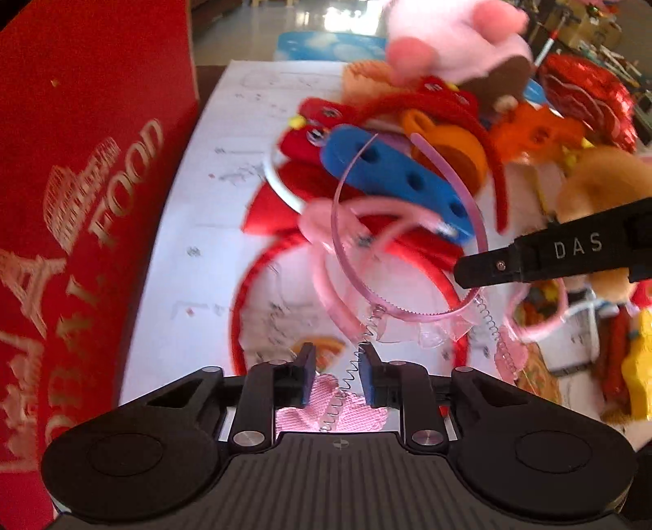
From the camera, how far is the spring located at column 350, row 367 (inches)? Around 7.3 in.
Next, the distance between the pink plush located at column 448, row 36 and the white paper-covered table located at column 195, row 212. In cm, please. Around 25.1 cm.
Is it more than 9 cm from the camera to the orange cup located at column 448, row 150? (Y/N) Y.
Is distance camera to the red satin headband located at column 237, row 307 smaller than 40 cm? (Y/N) Y.
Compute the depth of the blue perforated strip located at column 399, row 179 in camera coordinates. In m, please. Around 0.198 m.
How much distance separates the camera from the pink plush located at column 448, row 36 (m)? Around 0.176 m.
